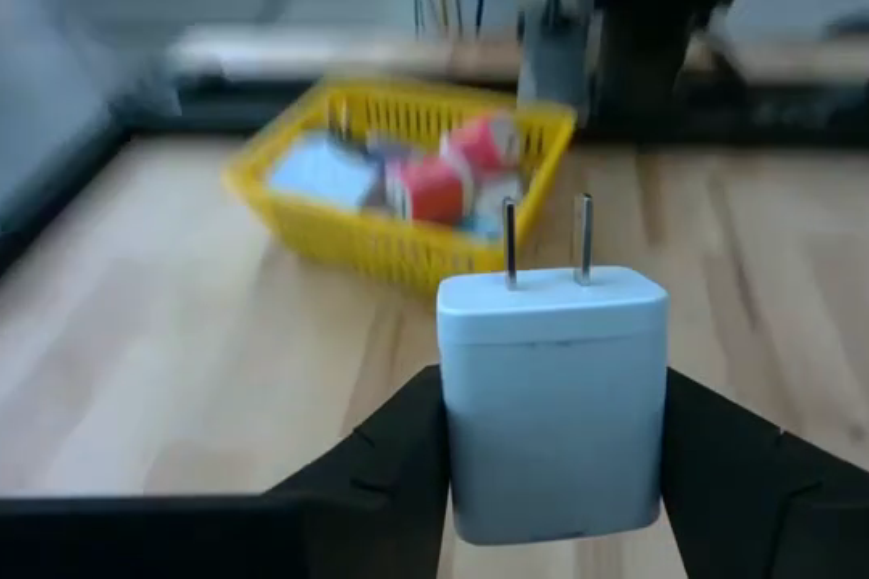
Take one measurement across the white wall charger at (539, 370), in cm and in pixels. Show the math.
Physical size ≈ 3.6 cm
Edges: (442, 378), (665, 361)
Apparent size = sqrt((665 - 442)^2 + (378 - 361)^2) = 224 px
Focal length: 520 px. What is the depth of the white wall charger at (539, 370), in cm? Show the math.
Distance = focal length * physical size / apparent size = 520 * 3.6 / 224 = 8.4 cm
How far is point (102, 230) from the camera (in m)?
0.307
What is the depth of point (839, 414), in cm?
22.0
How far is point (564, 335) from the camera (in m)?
0.081
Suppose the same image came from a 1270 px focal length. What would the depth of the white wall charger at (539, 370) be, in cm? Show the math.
Distance = focal length * physical size / apparent size = 1270 * 3.6 / 224 = 20.4 cm
